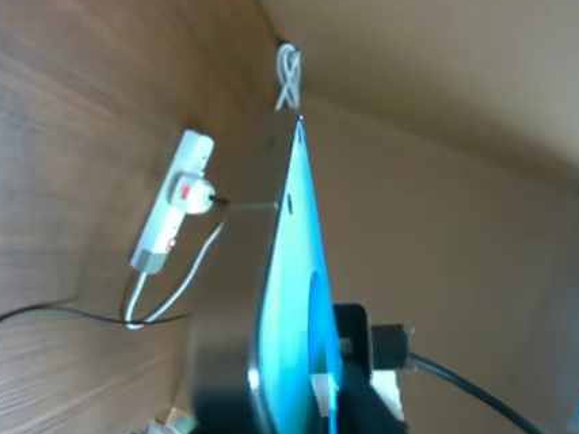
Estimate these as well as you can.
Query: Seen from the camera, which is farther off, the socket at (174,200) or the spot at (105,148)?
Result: The socket at (174,200), I'd say.
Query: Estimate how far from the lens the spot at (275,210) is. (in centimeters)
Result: 7.9 centimeters from the camera.
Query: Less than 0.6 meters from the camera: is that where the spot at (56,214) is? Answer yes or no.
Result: yes
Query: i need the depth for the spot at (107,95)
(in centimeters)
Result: I'd estimate 44.0 centimeters.
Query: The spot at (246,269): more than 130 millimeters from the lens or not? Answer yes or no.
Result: no
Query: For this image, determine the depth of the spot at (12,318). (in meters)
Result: It's 0.435 meters away.
